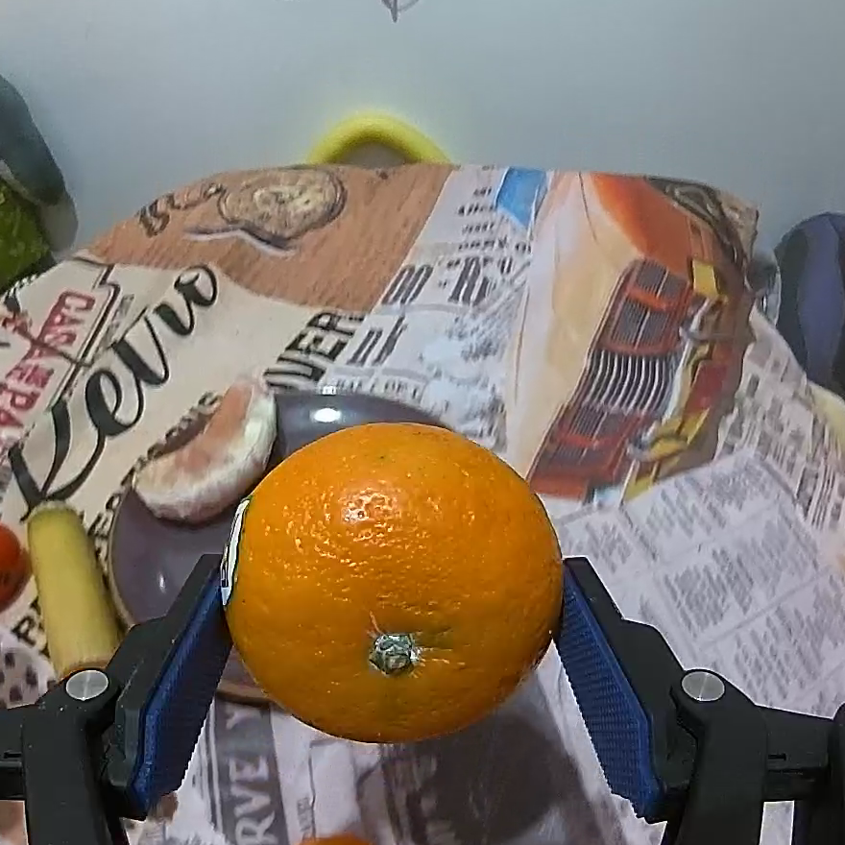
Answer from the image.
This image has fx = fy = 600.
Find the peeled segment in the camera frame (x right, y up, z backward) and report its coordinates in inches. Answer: -3.6, -0.7, -11.9
